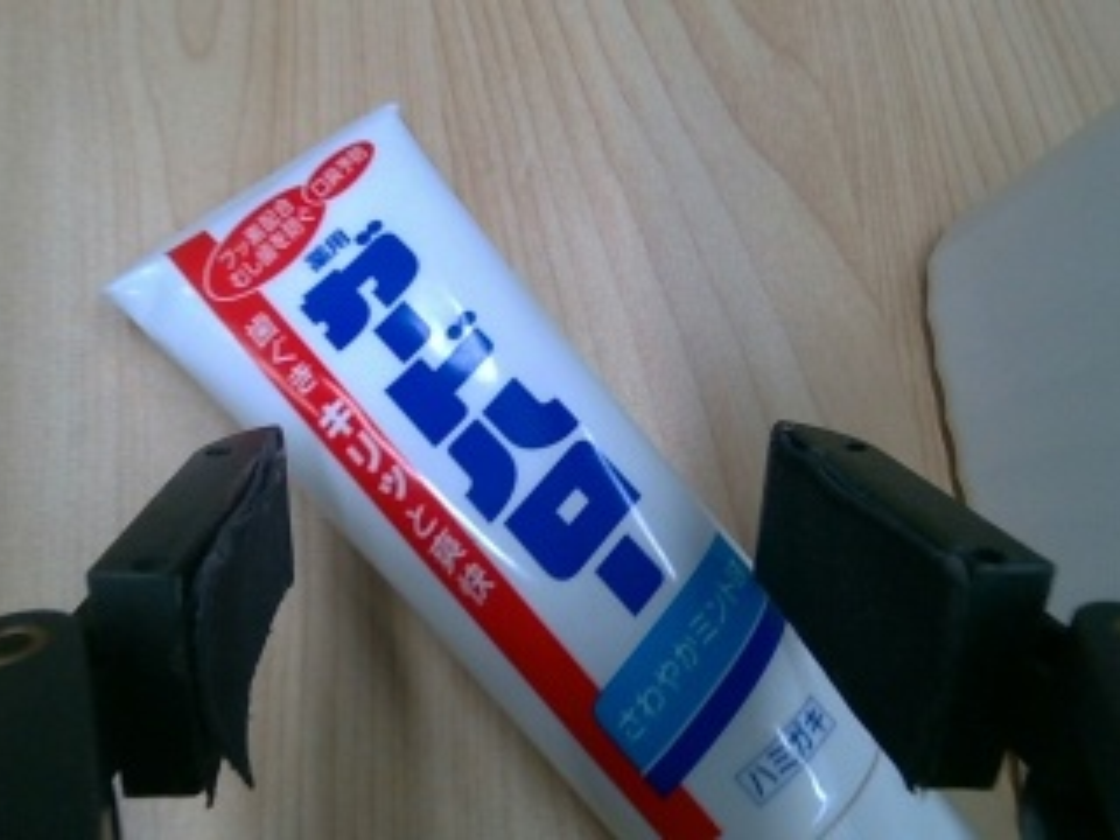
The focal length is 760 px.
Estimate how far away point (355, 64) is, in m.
0.155
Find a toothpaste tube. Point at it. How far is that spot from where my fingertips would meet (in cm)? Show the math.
Where the fingertips would meet: at (520, 464), depth ≈ 11.2 cm
Toothpaste tube: at (491, 509), depth ≈ 10.5 cm
Forward = object depth − fingertip depth = 10.5 − 11.2 = -0.7 cm
Right of the fingertips ≈ -0.5 cm
Down from the fingertips ≈ 0.6 cm
Straight-line distance = √(forward² + right² + down²) = √((-0.7)² + (-0.5)² + 0.6²) = 1.0 cm
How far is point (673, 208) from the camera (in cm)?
15.6
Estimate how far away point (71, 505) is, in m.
0.126
